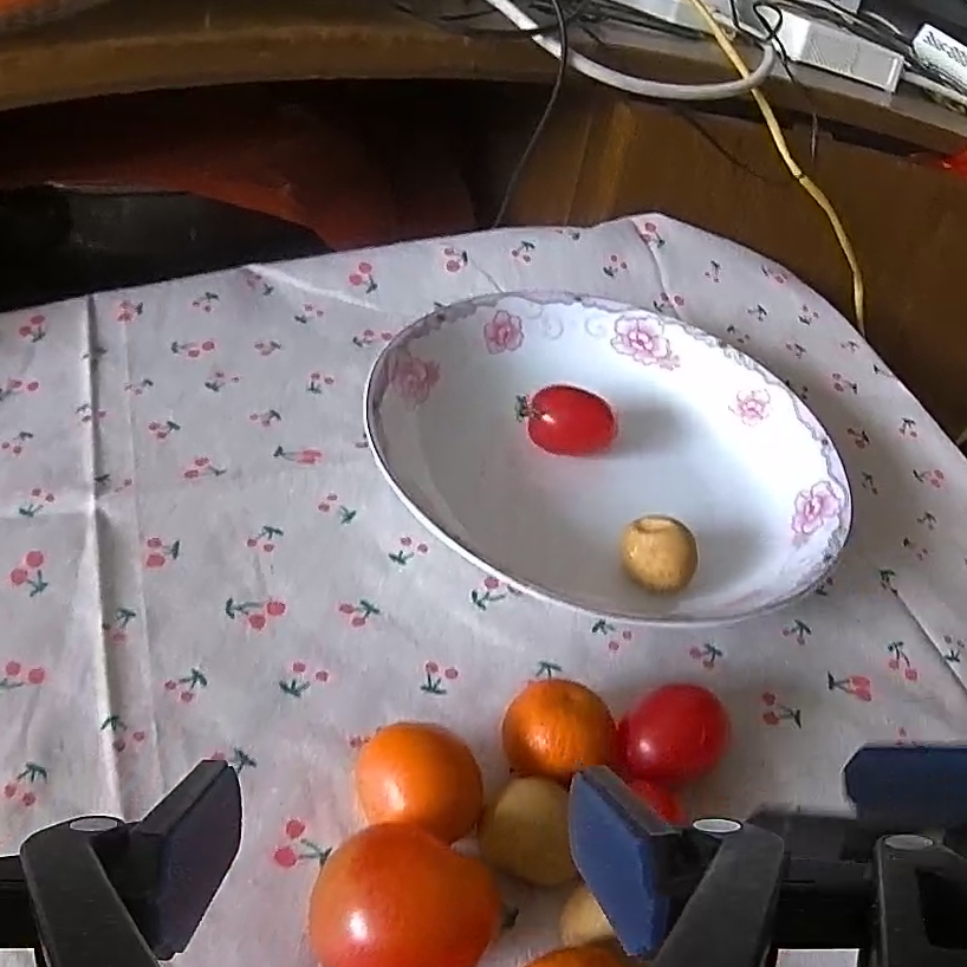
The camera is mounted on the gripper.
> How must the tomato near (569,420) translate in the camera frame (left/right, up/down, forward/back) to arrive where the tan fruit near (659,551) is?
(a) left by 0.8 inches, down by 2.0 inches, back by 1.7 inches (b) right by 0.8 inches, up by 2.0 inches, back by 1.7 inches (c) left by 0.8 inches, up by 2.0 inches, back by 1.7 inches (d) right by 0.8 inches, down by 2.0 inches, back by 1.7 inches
(d)
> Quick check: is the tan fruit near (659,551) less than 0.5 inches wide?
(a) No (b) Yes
(a)
